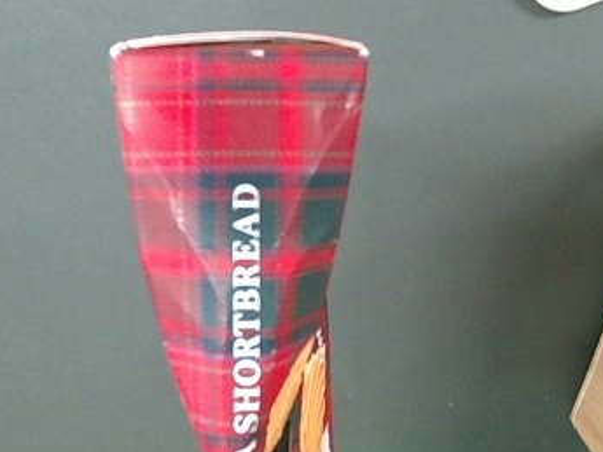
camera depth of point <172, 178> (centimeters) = 11.1
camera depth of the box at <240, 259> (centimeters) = 11.1
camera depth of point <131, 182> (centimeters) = 11.6
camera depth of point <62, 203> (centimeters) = 59.4
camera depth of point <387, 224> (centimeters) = 59.7
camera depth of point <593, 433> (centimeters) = 59.8
